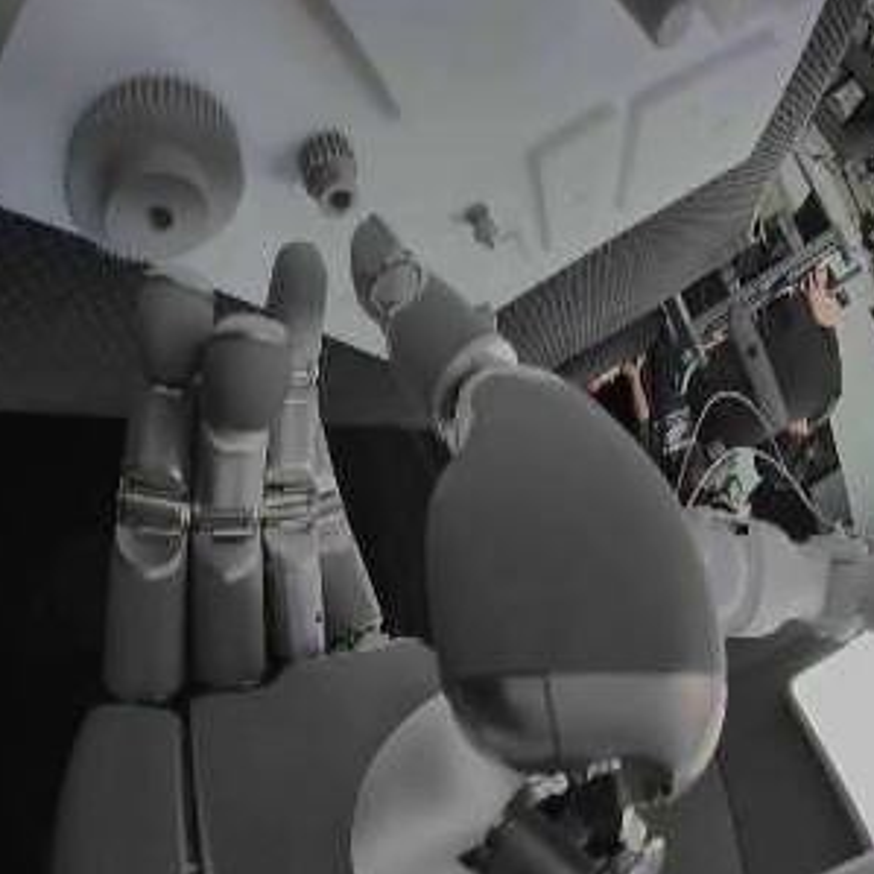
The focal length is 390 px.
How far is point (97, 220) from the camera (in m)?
0.104
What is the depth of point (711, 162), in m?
0.229
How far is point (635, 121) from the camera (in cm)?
17.3
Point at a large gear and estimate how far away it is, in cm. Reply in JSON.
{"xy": [153, 162], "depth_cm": 9.4}
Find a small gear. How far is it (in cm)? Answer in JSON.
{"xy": [328, 168], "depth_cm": 13.5}
